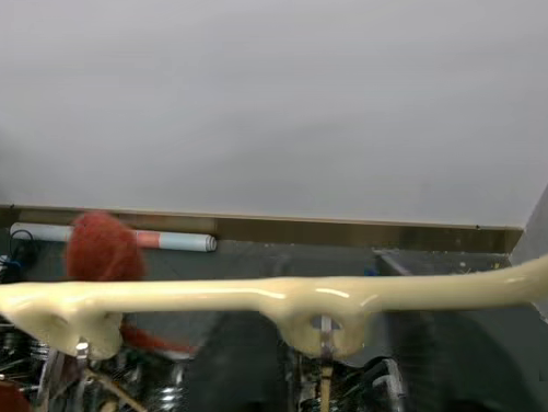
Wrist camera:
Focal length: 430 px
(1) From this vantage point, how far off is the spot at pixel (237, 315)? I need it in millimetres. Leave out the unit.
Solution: 76
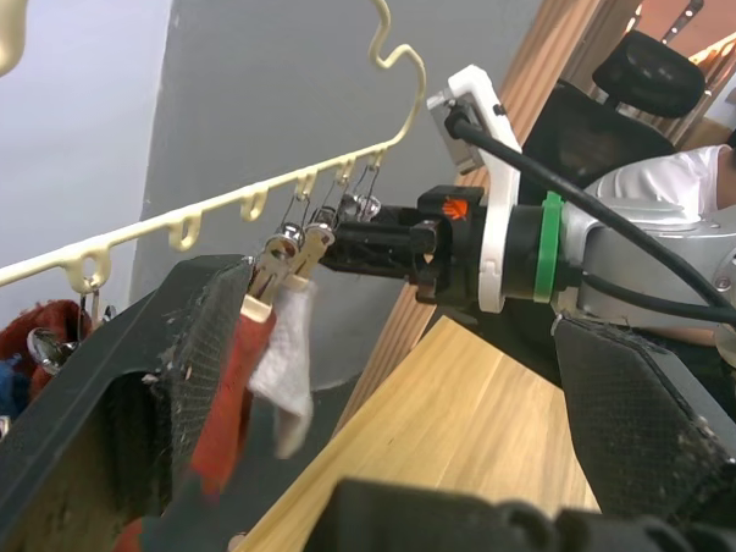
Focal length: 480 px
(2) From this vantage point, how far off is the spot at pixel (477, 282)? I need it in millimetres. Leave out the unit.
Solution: 231
